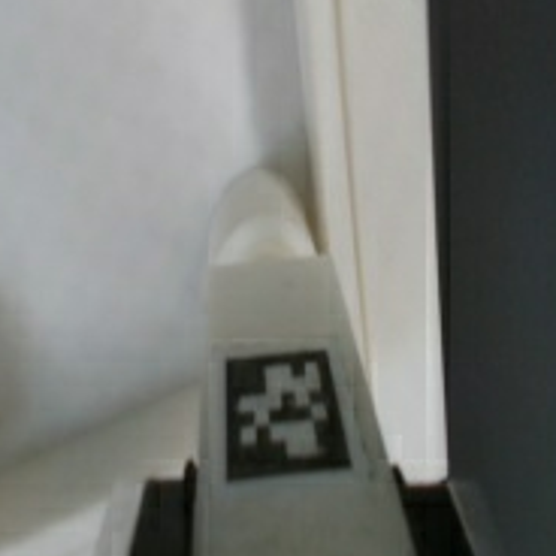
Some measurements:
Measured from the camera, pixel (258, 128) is 15 cm away.
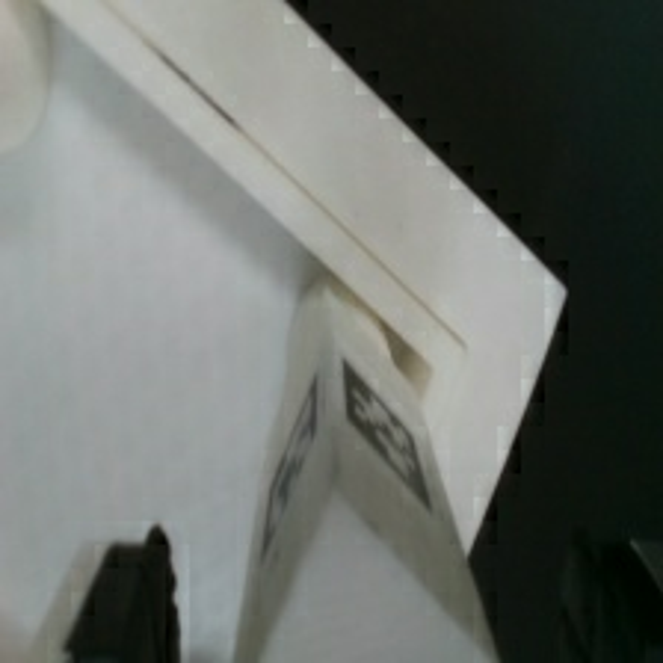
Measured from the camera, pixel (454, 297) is 13 cm away.
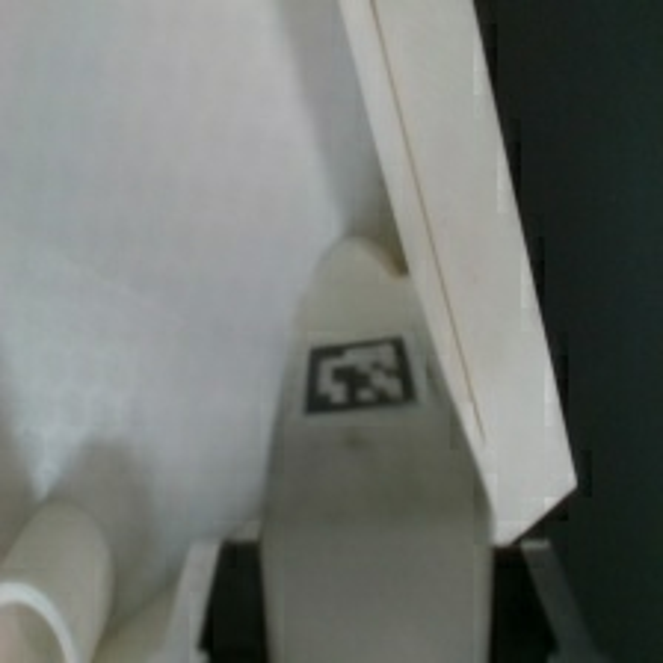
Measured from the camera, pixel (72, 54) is 14 cm away.
